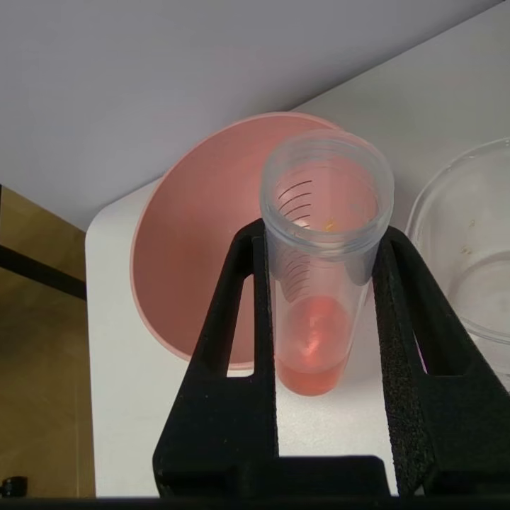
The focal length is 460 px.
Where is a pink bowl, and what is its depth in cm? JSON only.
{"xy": [204, 200], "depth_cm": 30.2}
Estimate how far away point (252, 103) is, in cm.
35.3
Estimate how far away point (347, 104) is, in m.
0.35
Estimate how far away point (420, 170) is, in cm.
30.3
